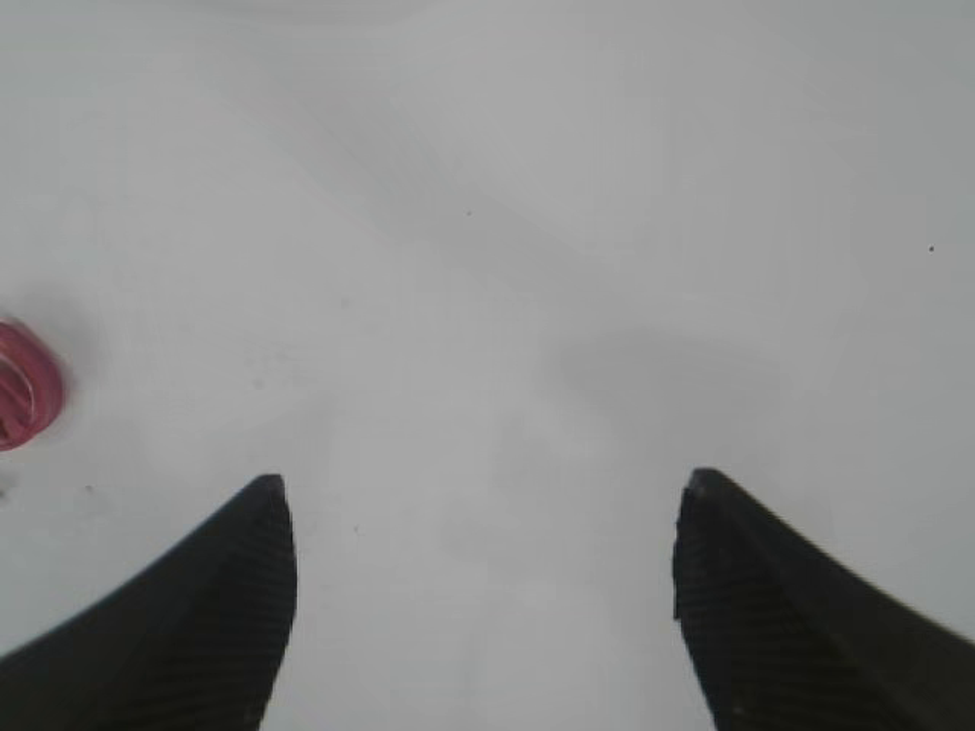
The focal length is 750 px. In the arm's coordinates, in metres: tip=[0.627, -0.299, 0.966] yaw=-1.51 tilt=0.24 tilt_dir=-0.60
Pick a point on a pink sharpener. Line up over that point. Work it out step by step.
Pink sharpener: pixel (25, 386)
Where the gripper would land: (405, 299)
Offset right in the picture ≈ -0.130 m
Offset up in the picture ≈ -0.023 m
Picture right, in the arm's axes = (cos(yaw), sin(yaw)) = (cos(-1.51), sin(-1.51)) = (0.061, -0.998)
Picture up, in the arm's axes = (-sin(yaw), cos(yaw)) = (0.998, 0.061)
Move = offset right * picture right + offset up * picture up = -0.130 * (0.061, -0.998) + (-0.023) * (0.998, 0.061) = (-0.031, 0.128) m
Target = tip + move = (0.627, -0.299) + (-0.031, 0.128) = (0.596, -0.171) m
Distance to move = sqrt((-0.031)^2 + 0.128^2) = 0.132 m
Lined up before moving (within 0.02 m)? 0.132 >= 0.02, so no
